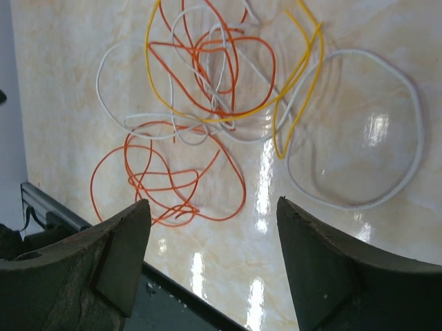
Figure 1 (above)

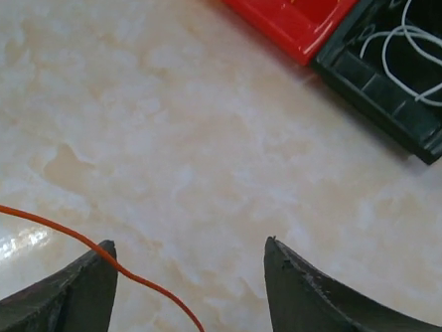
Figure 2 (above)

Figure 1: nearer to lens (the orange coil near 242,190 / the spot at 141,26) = the orange coil near 242,190
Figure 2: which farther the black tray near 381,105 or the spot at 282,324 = the black tray near 381,105
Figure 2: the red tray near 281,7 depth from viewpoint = 12.6 in
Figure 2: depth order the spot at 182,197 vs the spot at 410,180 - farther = the spot at 410,180
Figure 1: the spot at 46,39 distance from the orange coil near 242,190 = 18.9 in
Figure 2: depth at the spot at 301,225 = 10.7 in
